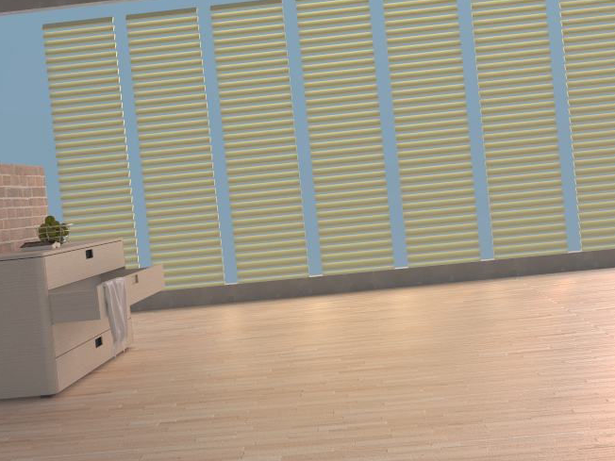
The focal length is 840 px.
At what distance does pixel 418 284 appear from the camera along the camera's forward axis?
6.17 metres

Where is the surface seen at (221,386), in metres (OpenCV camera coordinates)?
(-0.35, 0.64, 3.44)

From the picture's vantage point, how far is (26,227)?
451 centimetres

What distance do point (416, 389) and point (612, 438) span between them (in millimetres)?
887

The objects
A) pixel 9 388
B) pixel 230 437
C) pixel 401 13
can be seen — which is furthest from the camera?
pixel 401 13

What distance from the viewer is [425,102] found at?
6.12 meters

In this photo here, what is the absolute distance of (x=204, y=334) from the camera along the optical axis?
192 inches

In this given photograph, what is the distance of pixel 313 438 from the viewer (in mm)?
2563

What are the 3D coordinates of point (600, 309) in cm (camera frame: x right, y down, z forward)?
(153, 41, 433)

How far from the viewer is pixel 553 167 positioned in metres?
6.08

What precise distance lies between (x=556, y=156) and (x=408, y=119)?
3.64 feet

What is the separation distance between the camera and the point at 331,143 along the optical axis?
6.20 meters

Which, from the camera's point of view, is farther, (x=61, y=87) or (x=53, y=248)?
(x=61, y=87)

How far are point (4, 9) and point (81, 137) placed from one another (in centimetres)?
111

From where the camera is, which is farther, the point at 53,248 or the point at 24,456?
the point at 53,248

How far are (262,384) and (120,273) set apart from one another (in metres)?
1.56

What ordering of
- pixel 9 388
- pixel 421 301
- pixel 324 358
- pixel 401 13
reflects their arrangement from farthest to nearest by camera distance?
1. pixel 401 13
2. pixel 421 301
3. pixel 324 358
4. pixel 9 388

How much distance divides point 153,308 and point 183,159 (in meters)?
1.14

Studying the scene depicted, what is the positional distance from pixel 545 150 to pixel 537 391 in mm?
3571

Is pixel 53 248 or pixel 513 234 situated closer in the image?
pixel 53 248

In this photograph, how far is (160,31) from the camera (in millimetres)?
6254

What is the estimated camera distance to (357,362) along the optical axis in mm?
3631

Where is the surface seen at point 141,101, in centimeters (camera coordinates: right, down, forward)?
(-124, -97, 630)
